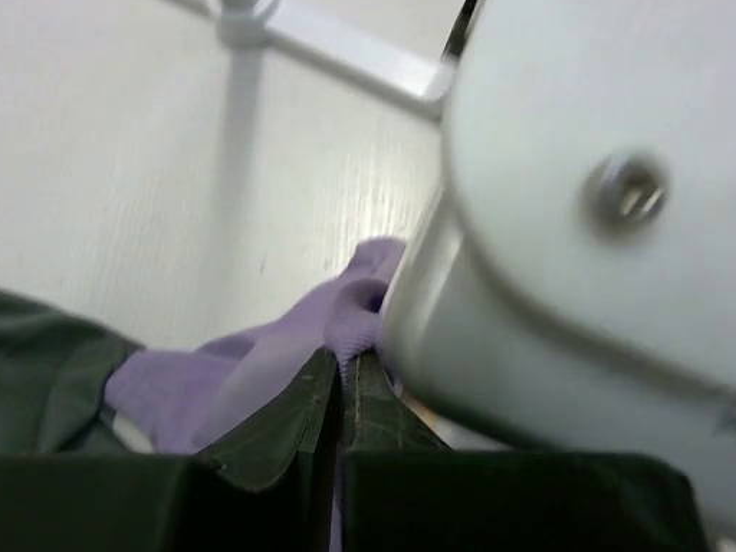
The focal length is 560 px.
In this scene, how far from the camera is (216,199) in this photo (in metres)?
0.403

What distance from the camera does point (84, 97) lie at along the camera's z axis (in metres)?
0.435

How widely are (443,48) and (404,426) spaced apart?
1.281 ft

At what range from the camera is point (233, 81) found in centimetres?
42.9

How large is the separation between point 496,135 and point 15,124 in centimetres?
46.8

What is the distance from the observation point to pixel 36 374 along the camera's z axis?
1.215 ft

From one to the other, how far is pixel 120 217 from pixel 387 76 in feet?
0.709

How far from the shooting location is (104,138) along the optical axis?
1.389ft

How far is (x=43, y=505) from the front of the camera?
31 mm

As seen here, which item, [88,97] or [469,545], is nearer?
[469,545]

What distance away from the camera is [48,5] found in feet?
1.517

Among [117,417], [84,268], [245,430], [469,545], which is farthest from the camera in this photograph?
[84,268]

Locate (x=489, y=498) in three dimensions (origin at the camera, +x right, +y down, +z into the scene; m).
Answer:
(0.007, 0.013, 0.032)

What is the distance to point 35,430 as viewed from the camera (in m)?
0.353

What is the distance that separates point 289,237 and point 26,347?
19.3cm

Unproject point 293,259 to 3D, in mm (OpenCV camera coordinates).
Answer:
(-51, -11, 386)
